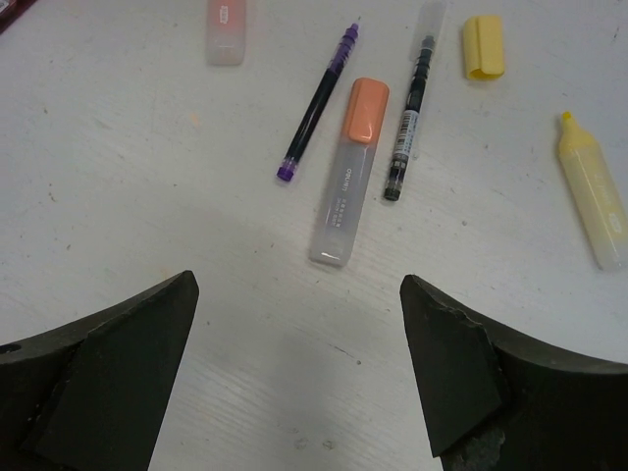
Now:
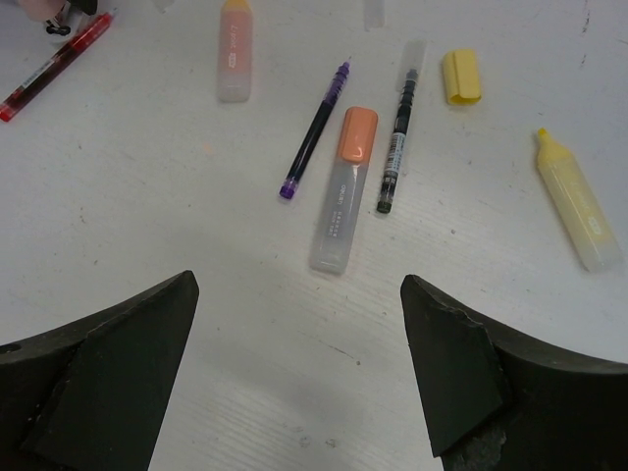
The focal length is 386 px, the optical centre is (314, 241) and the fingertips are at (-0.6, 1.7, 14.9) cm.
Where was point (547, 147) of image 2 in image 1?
[570, 134]
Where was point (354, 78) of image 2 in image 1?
[363, 43]
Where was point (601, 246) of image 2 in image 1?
[620, 245]
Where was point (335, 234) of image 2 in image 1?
[338, 224]
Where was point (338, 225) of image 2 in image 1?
[341, 214]
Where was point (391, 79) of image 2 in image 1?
[404, 47]
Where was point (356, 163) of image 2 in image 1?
[364, 144]
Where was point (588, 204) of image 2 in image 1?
[610, 199]
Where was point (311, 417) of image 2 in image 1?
[308, 418]
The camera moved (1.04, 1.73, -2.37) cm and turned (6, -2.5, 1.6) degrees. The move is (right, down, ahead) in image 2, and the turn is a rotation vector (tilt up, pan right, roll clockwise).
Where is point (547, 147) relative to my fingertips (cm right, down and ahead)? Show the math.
Same point in image 1: (570, 134)
Lens distortion: small
With the camera's turn undone = (570, 134) rotated by (-6, 2.5, -1.6) degrees = (586, 167)
Parallax in x = 586 − 547 = 39 px
Pixels from centre = 586 − 314 = 272 px
Depth = (focal length × move right − pixels from centre × move ahead) / parallax = (386 × 1.04 − 272 × (-2.37)) / 39 = (401.44 − (-644.64)) / 39 = 1046.08 / 39 = 26.8 cm
Right of the camera ≈ 16.4 cm
Down from the camera ≈ -6.6 cm
From the fingertips = (right, down, depth) − fingertips = (16.4, -6.6, 26.8) − (-0.6, 1.7, 14.9) = (17.0, -8.3, 11.9) cm
If I closed now, would that point be between the fingertips? no
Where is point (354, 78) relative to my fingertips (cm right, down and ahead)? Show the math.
Same point in image 1: (363, 43)
Lens distortion: small
With the camera's turn undone = (363, 43) rotated by (-6, 2.5, -1.6) degrees = (373, 89)
Parallax in x = 373 − 354 = 19 px
Pixels from centre = 373 − 314 = 59 px
Depth = (focal length × move right − pixels from centre × move ahead) / parallax = (386 × 1.04 − 59 × (-2.37)) / 19 = (401.44 − (-139.83)) / 19 = 541.27 / 19 = 28.5 cm
Right of the camera = (x − centre x) × depth / focal length = (354 − 314) × 28.5 / 386 = 3.0 cm
Down from the camera = (y − centre y) × depth / focal length = (78 − 241) × 28.5 / 386 = -12.0 cm
From the fingertips = (right, down, depth) − fingertips = (3.0, -12.0, 28.5) − (-0.6, 1.7, 14.9) = (3.6, -13.7, 13.6) cm
If I closed now, would that point be between the fingertips? no
